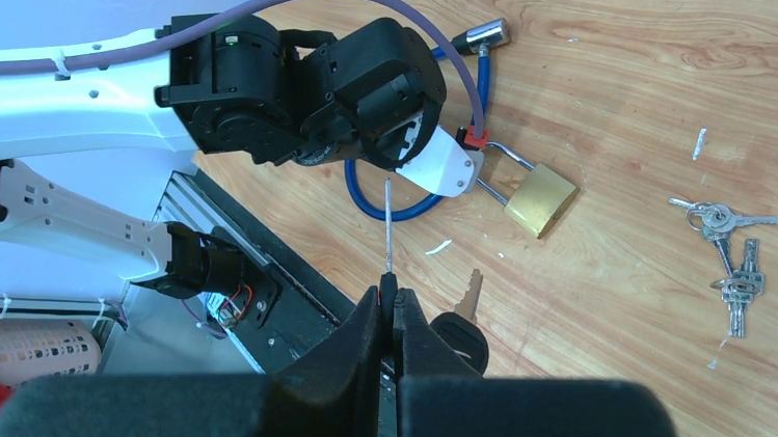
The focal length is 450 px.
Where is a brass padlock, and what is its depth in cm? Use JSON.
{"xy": [539, 200], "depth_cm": 40.4}
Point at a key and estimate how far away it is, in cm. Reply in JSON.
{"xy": [719, 218], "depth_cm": 33.3}
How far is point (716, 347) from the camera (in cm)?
32.4
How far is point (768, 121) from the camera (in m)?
0.329
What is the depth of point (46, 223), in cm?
38.6
